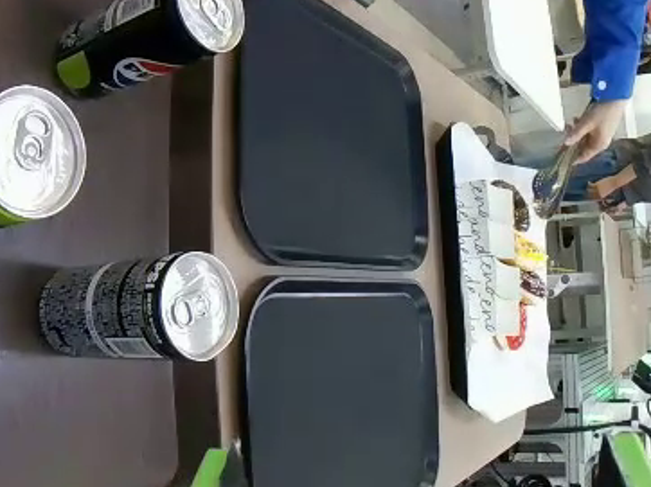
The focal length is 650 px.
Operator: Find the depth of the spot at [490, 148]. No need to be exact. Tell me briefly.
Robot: Estimated at 993mm.
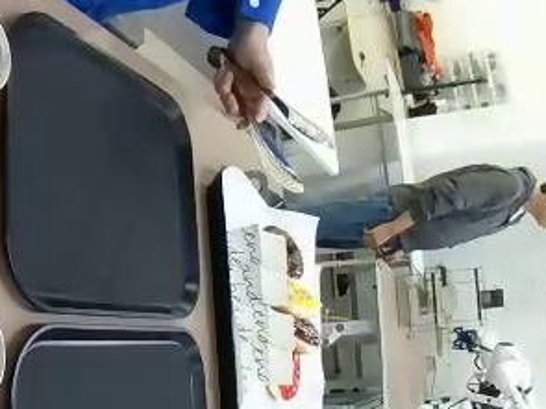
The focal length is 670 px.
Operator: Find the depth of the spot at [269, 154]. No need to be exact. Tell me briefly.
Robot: Estimated at 1110mm.
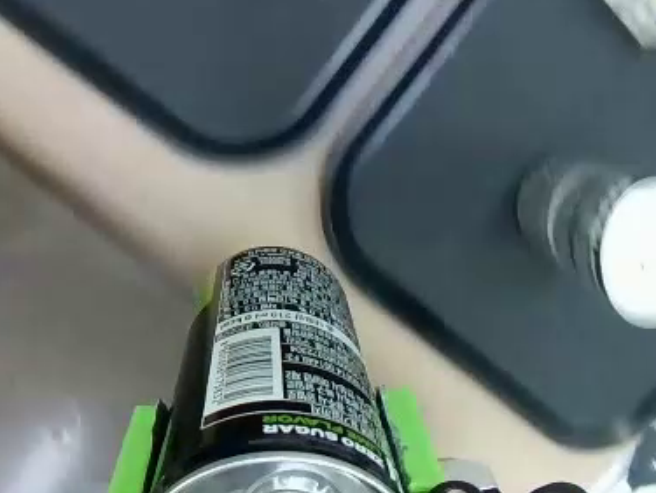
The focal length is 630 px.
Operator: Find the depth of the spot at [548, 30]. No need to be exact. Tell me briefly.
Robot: Estimated at 312mm.
